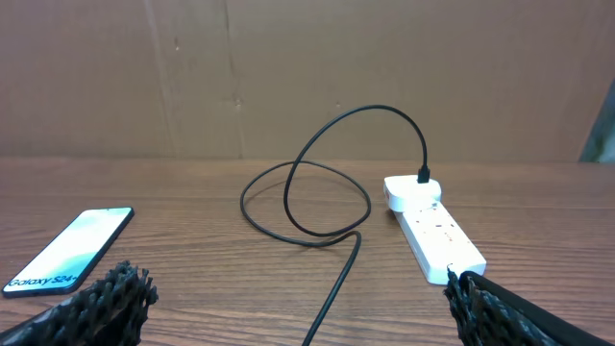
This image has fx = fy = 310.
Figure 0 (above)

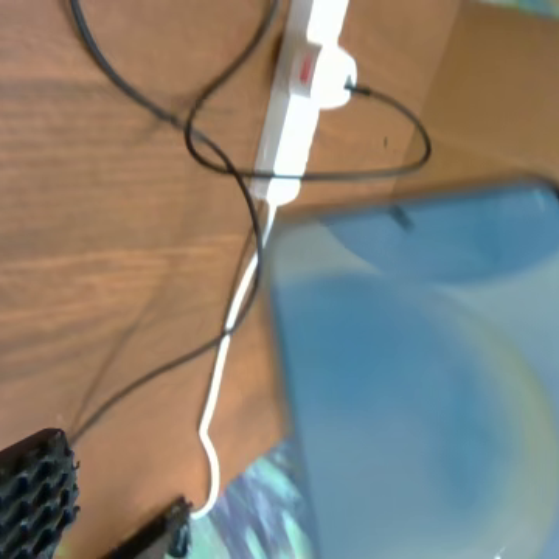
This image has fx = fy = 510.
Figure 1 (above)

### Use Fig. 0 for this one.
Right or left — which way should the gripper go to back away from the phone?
right

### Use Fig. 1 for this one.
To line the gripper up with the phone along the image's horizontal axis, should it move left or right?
right

